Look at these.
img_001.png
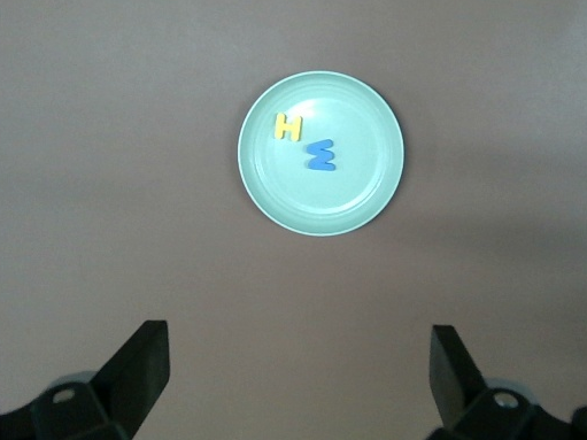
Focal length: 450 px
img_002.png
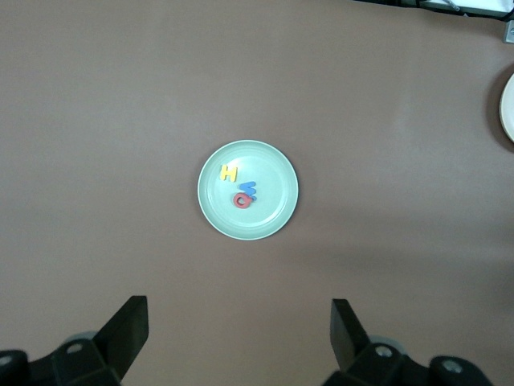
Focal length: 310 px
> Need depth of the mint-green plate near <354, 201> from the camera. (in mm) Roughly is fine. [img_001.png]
560mm
